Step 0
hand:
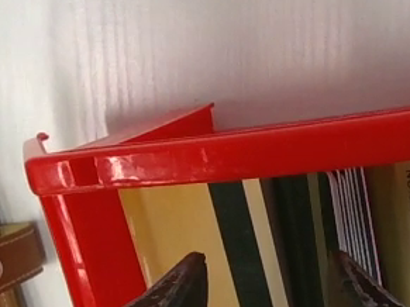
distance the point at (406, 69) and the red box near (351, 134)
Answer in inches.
Around 2.9 inches.
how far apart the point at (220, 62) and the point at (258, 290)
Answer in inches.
Around 3.2 inches.
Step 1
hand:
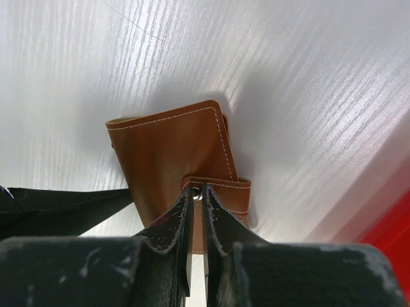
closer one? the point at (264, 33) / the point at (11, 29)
The point at (264, 33).
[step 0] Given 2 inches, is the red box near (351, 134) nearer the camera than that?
No.
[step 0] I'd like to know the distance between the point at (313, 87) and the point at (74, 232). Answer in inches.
Around 3.6 inches.
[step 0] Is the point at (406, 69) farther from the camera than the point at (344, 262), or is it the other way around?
The point at (406, 69).
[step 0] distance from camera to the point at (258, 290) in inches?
Around 7.3 inches.
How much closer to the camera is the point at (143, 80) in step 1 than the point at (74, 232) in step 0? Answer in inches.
0.9 inches.
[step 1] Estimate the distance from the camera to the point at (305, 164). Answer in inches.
Around 5.4 inches.
